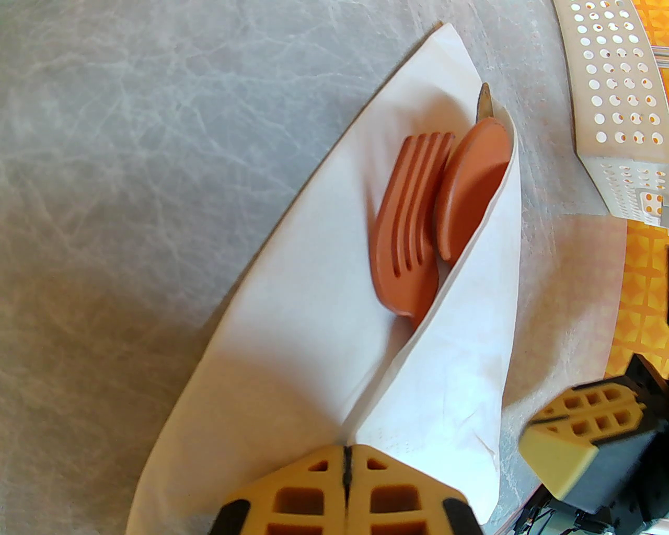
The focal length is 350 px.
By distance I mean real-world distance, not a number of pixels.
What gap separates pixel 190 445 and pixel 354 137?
81mm

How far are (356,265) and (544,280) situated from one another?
136mm

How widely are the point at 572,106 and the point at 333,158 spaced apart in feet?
0.761

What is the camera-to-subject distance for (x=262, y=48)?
62 millimetres

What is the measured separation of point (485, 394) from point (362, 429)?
5.8 cm

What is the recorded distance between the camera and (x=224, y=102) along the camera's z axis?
0.060m

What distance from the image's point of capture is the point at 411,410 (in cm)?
10.0

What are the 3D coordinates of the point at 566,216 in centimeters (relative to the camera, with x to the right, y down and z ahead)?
(14.5, -3.9, 18.3)

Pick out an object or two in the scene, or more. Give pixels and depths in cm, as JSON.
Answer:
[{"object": "orange fork", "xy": [404, 219], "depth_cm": 8.6}, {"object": "knife", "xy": [482, 101], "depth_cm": 10.6}]

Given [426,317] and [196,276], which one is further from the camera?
[426,317]

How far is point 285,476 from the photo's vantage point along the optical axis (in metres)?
0.069

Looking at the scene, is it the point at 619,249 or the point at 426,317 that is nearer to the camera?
the point at 426,317

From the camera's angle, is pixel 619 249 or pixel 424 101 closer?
pixel 424 101

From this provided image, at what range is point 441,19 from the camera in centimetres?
9.4

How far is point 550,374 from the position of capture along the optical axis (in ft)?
0.684

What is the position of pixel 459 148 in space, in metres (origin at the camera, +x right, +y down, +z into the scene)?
(0.031, -0.033, 0.082)

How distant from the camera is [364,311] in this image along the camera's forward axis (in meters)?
0.089

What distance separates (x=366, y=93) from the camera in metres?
0.080
